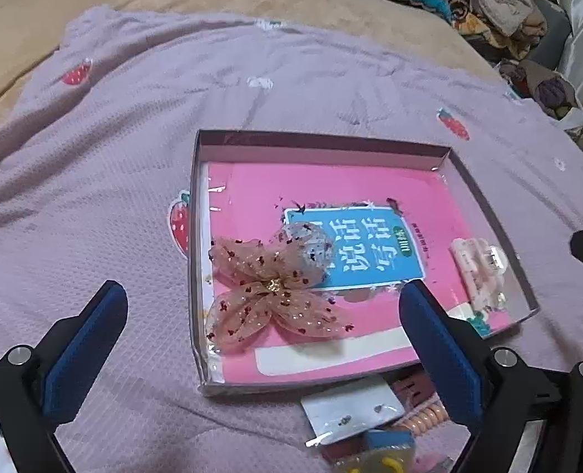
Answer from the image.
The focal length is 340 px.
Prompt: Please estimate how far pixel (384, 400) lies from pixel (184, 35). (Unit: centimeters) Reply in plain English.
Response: distance from pixel (384, 400) to pixel (184, 35) is roughly 54.0 cm

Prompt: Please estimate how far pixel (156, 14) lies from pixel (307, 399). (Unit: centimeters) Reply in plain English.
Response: distance from pixel (156, 14) to pixel (307, 399) is roughly 63.1 cm

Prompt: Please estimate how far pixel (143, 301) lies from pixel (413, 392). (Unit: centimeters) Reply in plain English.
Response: distance from pixel (143, 301) to pixel (413, 392) is roughly 21.0 cm

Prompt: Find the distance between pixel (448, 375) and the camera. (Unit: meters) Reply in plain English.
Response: Seen from the camera, pixel (448, 375) lies at a depth of 0.081 m.

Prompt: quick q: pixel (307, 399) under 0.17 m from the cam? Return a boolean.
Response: false

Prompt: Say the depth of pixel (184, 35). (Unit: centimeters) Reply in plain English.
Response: From the viewpoint of this photo, pixel (184, 35) is 45.1 cm away.

